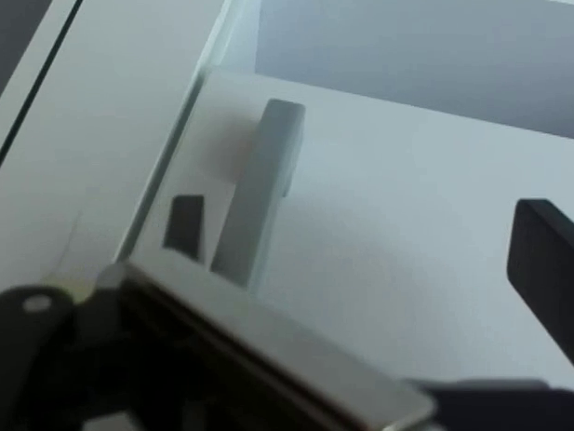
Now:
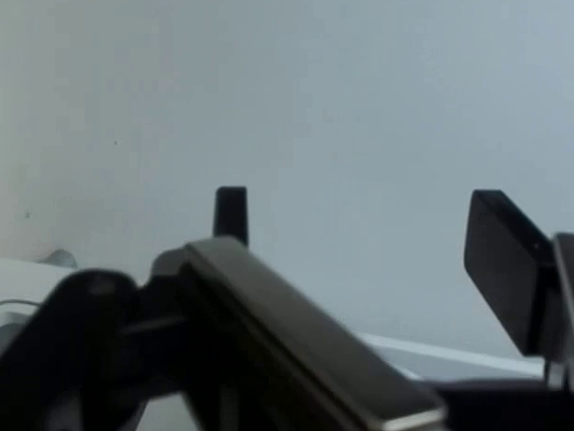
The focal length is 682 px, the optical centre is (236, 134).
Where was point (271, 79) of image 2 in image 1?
out of view
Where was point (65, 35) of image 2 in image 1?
out of view
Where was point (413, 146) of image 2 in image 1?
out of view
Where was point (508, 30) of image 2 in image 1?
out of view
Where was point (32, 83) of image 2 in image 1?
out of view
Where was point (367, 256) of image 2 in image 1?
out of view
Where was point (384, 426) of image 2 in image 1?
on the gripper
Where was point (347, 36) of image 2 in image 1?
out of view
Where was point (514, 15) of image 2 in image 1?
out of view
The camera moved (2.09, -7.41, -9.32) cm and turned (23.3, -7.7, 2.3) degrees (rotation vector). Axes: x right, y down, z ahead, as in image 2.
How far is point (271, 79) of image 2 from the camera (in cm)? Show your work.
Match in image 1: out of view, so can't triangulate
Depth ≈ 45.1 cm
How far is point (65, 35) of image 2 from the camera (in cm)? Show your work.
Match in image 1: out of view, so can't triangulate
Depth ≈ 48.9 cm
